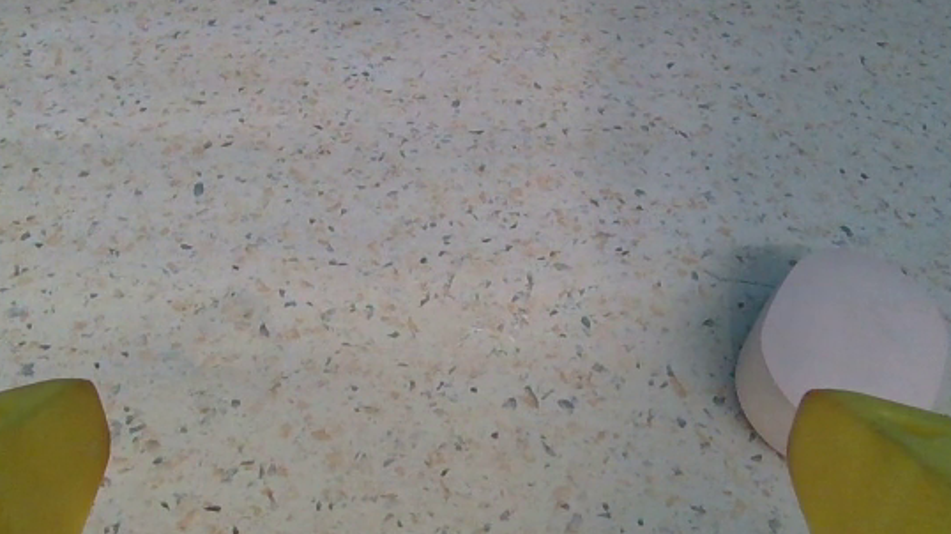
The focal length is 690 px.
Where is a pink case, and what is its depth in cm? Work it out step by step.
Location: (847, 347)
Edge pixels: (735, 373), (939, 309)
Size in the image = √((939 − 735)² + (373 − 309)²) = 214 px
Real size ≈ 5.5 cm
Distance = focal length × real size ÷ size in the image = 690 × 5.5 ÷ 214 = 17.7 cm
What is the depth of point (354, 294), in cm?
19.8
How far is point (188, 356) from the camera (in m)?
0.182
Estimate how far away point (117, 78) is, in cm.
25.5
